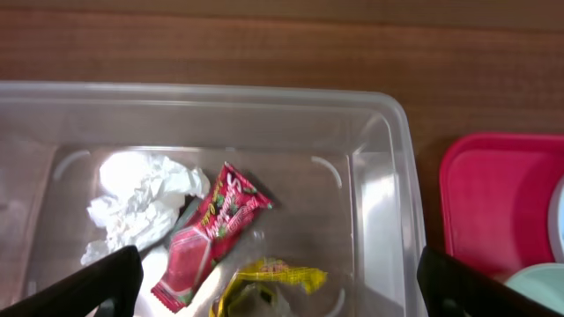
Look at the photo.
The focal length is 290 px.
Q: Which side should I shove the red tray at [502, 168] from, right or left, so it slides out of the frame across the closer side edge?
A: Left.
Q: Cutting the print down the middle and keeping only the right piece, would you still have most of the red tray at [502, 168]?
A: Yes.
